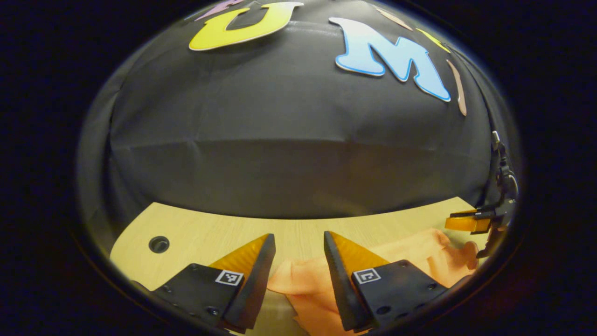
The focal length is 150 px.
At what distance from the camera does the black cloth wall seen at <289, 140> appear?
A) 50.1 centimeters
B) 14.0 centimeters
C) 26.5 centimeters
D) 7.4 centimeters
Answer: C) 26.5 centimeters
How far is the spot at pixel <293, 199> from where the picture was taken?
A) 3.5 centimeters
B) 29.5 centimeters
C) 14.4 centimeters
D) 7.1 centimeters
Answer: B) 29.5 centimeters
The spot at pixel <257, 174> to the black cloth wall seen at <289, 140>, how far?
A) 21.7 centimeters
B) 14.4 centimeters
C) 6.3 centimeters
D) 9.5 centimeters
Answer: D) 9.5 centimeters
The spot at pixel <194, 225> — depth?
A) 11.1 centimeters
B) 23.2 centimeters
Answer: B) 23.2 centimeters
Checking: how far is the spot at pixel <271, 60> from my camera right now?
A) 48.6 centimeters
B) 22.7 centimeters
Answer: B) 22.7 centimeters
